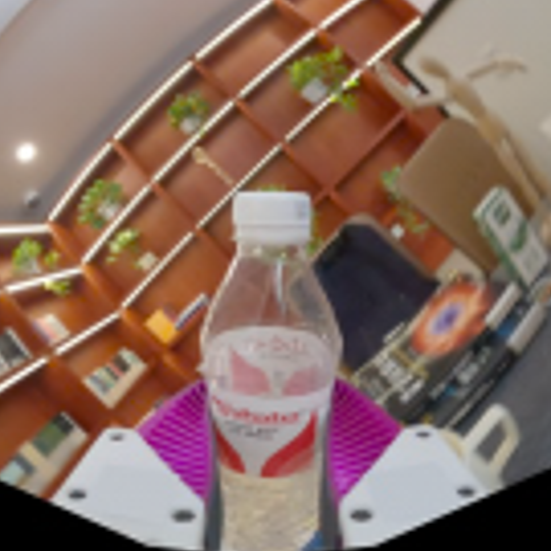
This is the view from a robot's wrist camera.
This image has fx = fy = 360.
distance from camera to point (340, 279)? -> About 1.01 m
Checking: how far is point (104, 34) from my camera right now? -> About 1.48 m
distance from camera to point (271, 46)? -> About 2.28 m
